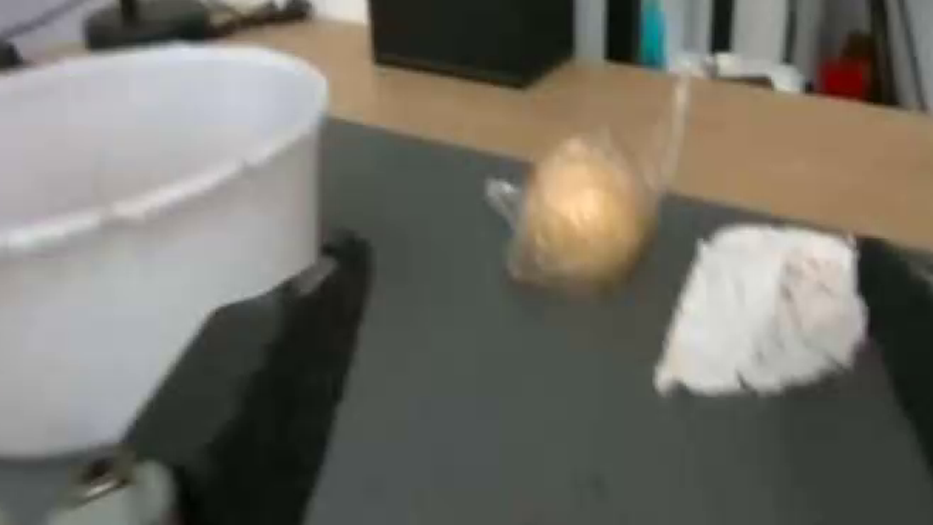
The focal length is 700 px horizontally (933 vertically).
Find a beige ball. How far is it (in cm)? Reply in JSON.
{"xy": [589, 206], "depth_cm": 40.5}
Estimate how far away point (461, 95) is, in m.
0.705
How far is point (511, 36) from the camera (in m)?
0.699
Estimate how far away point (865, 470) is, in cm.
30.5
